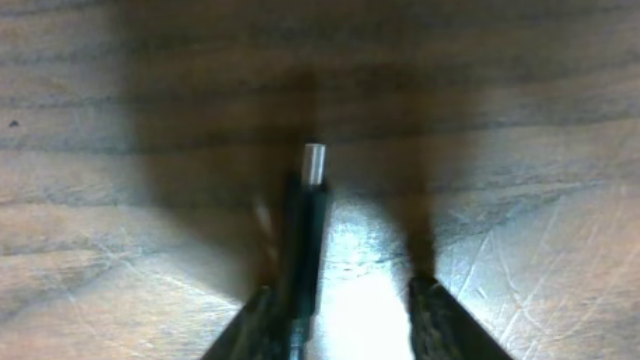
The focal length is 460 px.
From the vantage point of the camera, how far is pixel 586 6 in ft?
0.214

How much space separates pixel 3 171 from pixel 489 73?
0.084 metres

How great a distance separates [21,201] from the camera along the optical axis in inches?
3.27

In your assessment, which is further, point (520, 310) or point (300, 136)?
point (520, 310)

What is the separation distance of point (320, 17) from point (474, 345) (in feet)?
0.178

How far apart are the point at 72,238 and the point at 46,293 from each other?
0.017 m

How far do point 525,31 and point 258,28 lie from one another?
0.041 m

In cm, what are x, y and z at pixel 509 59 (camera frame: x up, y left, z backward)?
(1.9, -3.0, -7.0)

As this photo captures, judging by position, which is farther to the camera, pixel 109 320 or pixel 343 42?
pixel 109 320

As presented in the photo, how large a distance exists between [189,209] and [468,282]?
0.057 metres

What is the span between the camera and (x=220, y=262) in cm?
9.1

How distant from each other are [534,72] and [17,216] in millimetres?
94

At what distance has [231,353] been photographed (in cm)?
7.1

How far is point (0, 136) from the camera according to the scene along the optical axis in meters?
0.076

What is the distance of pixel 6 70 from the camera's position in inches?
2.76

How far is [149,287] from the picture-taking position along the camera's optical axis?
0.094 meters

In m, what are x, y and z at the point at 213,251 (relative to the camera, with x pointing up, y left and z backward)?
(-0.014, 0.021, -0.089)

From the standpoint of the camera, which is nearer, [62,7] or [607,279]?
[62,7]

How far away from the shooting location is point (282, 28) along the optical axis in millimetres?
67

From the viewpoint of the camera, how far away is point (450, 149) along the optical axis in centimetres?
7.8

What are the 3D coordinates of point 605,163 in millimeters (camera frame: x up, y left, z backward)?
(3, -51, -79)
